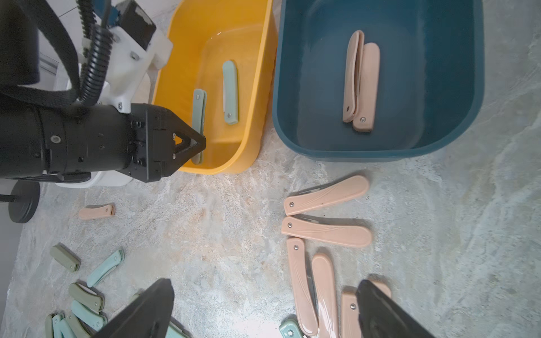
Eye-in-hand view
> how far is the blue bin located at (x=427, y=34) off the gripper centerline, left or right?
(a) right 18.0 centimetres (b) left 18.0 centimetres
a
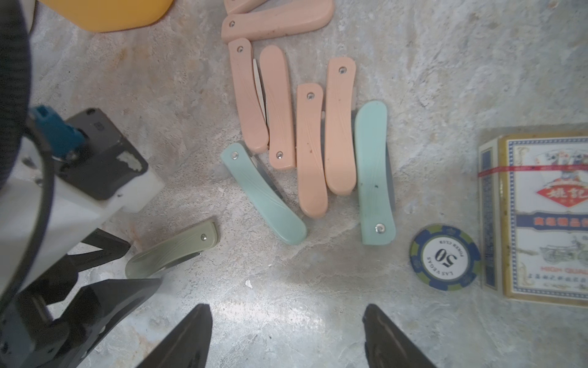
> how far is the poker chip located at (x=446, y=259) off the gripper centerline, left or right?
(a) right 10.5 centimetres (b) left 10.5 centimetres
a
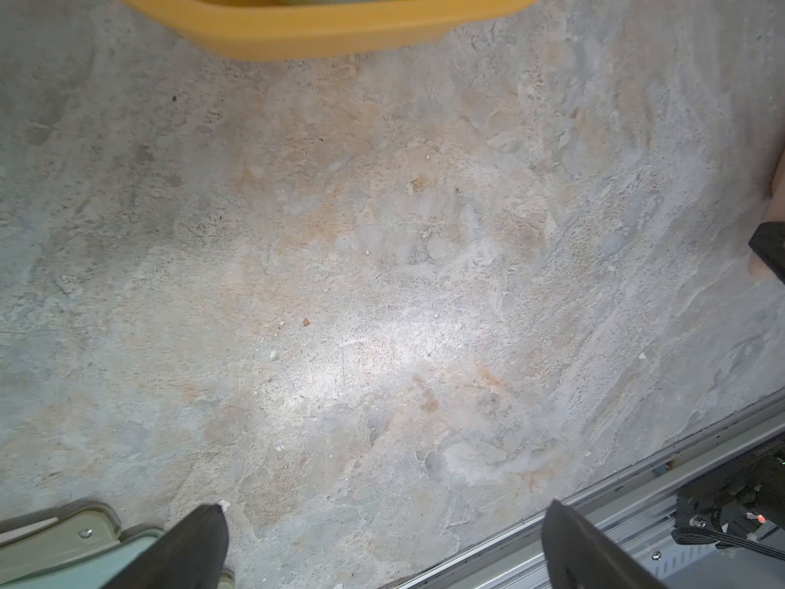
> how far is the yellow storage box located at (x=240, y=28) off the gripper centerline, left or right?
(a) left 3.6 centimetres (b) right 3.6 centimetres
a
